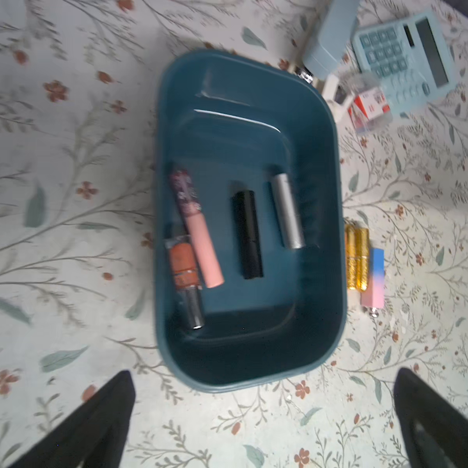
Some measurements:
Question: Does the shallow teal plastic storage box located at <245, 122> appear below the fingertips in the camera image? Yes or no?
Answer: no

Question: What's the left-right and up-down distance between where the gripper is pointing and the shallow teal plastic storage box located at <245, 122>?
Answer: 18 millimeters to the left, then 61 millimeters up

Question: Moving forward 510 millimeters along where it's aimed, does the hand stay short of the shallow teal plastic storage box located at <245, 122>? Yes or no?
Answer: no

